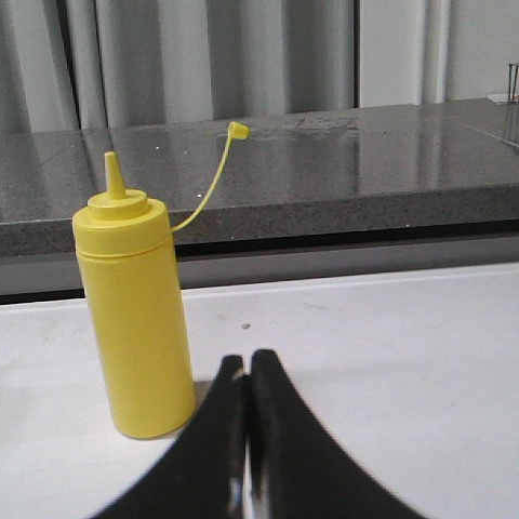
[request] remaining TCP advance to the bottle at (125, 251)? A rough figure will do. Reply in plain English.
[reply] The along-axis distance from the fingertips to the bottle at (125, 251) works out to 21 cm.
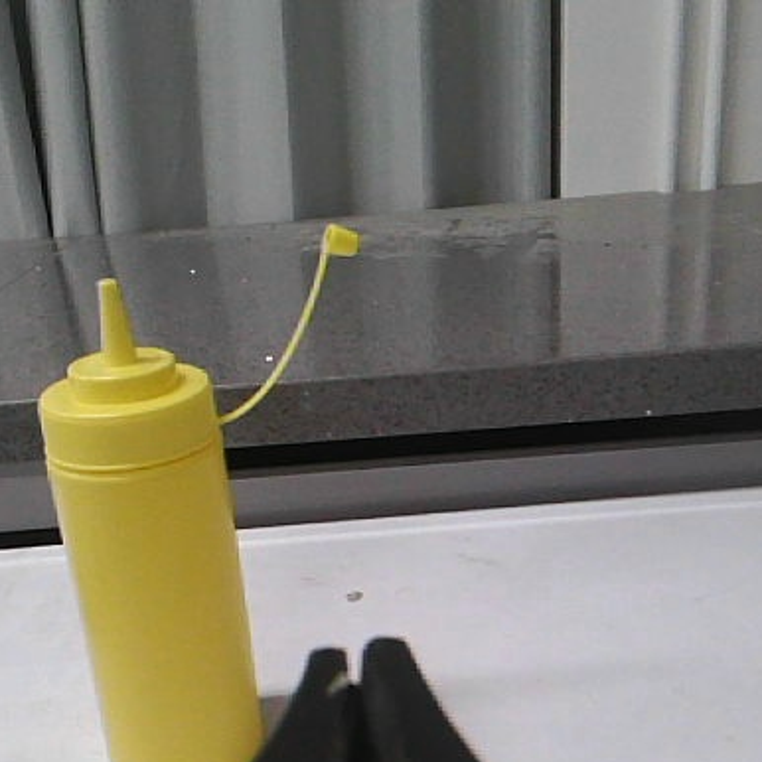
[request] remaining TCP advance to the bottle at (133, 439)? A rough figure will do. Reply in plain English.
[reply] The along-axis distance from the fingertips to the bottle at (133, 439) works out to 21 cm.
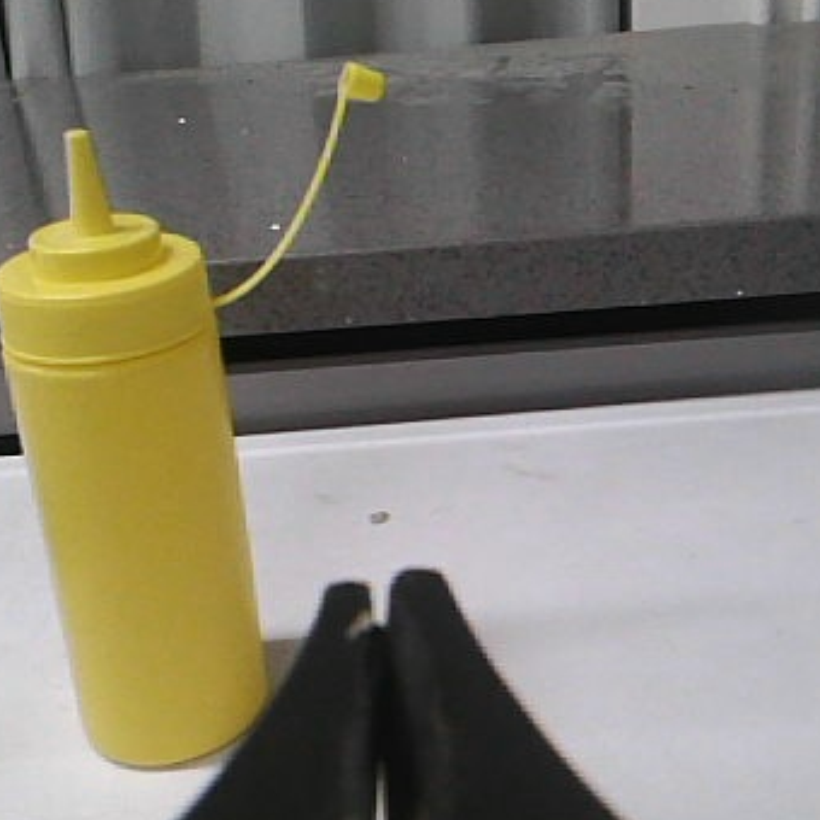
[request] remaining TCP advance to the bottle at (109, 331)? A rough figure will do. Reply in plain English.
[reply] The along-axis distance from the fingertips to the bottle at (109, 331) works out to 21 cm.
